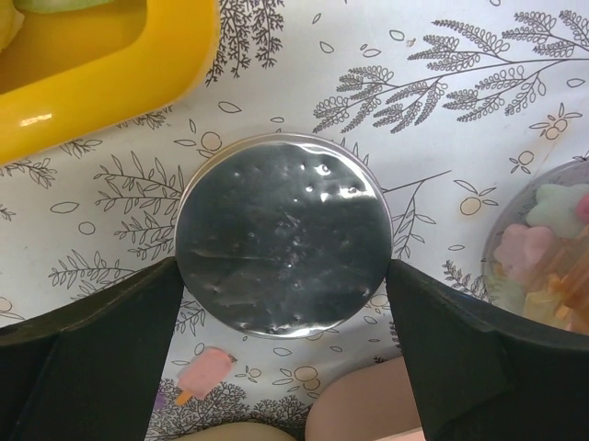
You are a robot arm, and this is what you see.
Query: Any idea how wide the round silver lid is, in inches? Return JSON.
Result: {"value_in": 3.1}
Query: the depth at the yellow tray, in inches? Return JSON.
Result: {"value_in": 2.7}
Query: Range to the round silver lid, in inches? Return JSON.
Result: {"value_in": 5.0}
